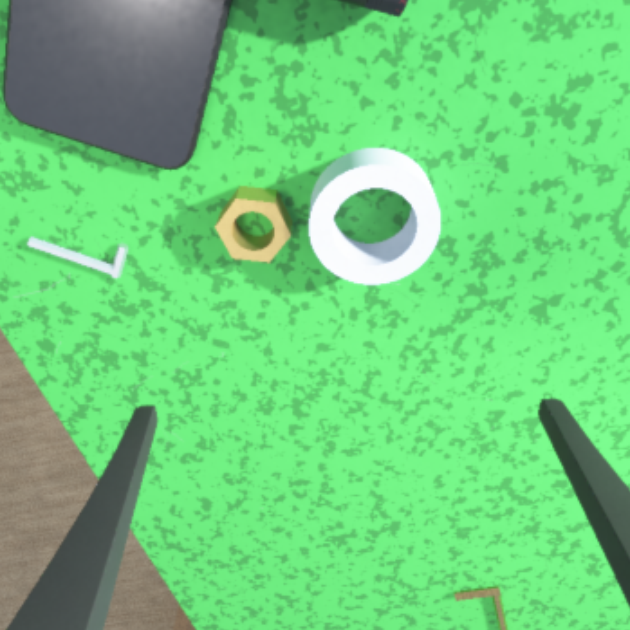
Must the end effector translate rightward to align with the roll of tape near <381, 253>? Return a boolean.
true
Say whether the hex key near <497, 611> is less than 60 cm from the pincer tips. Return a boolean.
true
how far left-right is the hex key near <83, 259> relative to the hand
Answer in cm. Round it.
10 cm to the left
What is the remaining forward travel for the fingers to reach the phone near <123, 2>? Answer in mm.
120 mm
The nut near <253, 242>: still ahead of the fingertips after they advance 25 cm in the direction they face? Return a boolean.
false
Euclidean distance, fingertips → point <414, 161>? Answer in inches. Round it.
5 in
